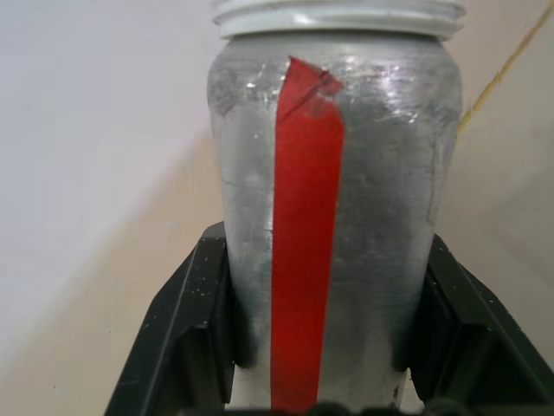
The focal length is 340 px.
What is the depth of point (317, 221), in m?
0.056
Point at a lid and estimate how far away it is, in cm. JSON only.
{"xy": [291, 13], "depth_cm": 5.4}
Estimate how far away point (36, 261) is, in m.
0.470
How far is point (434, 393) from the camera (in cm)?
6.4
